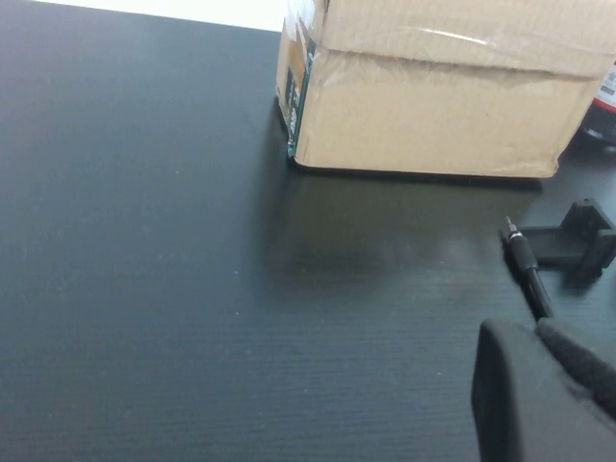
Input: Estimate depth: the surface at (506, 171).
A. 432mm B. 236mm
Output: A.
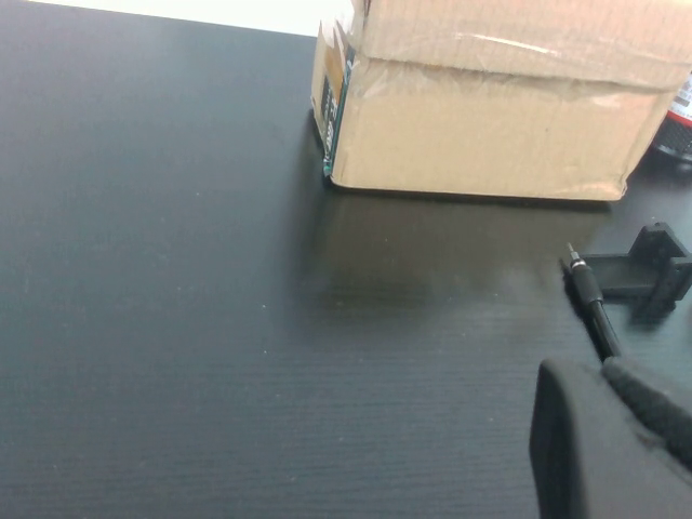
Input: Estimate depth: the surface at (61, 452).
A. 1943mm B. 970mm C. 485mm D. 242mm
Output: D.
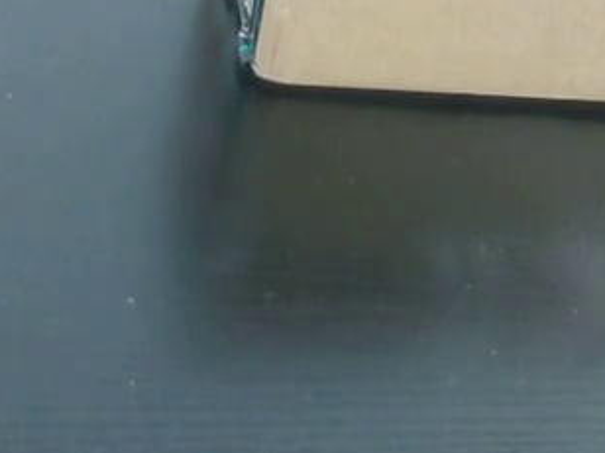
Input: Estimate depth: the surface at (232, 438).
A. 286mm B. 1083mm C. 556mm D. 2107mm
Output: A.
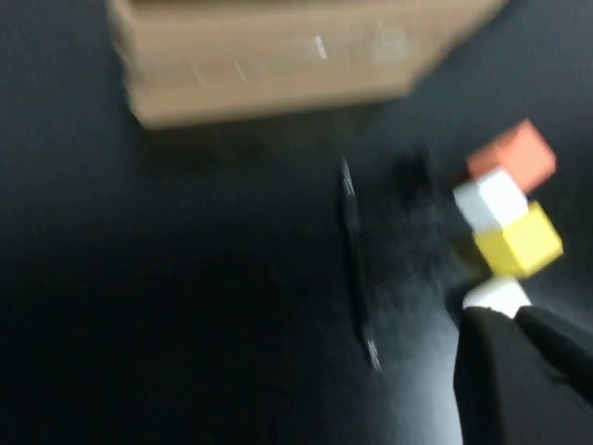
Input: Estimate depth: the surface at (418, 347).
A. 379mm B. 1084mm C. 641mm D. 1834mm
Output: A.
